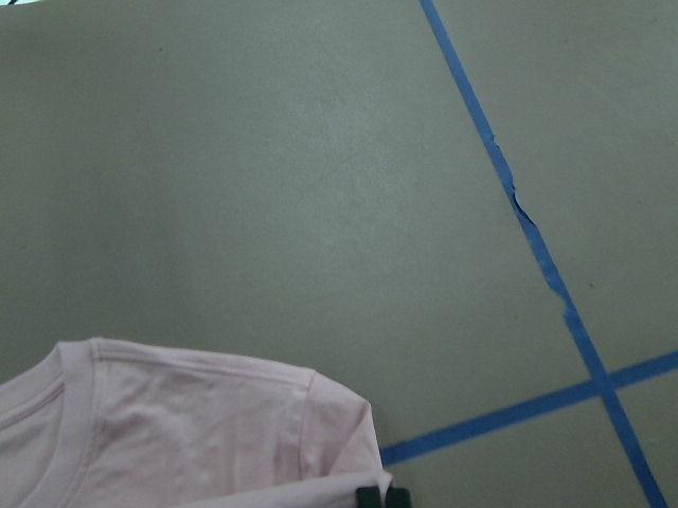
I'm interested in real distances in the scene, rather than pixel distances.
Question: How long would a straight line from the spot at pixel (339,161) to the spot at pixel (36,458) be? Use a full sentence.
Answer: The distance of the spot at pixel (339,161) from the spot at pixel (36,458) is about 25.8 cm.

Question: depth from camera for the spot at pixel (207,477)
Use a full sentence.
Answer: Measured from the camera, the spot at pixel (207,477) is 27.0 cm away.

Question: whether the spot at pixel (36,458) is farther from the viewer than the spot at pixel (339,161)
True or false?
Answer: False

